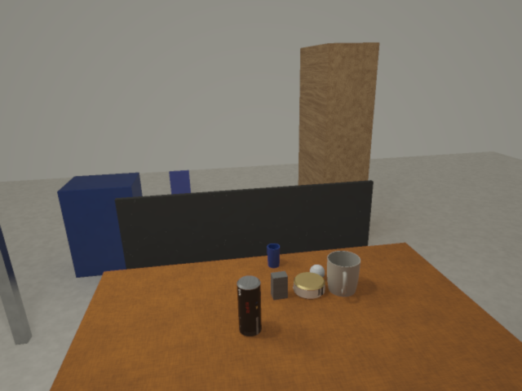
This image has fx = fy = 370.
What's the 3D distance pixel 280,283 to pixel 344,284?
0.16 metres
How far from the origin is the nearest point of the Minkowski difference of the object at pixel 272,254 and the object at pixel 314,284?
0.10 metres
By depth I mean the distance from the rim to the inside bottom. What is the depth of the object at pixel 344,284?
0.09 metres
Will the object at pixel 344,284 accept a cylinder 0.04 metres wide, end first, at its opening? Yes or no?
yes
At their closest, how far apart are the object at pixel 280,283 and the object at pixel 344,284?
0.11 metres
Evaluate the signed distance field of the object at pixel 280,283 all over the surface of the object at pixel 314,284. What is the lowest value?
0.02 metres
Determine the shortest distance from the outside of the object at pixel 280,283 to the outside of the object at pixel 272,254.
0.13 metres
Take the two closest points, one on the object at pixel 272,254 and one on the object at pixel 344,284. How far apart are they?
0.16 metres
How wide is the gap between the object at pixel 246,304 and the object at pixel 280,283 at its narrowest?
0.10 metres
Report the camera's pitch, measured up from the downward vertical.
70°
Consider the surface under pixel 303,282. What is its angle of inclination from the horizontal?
2°
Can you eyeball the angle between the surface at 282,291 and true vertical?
0°
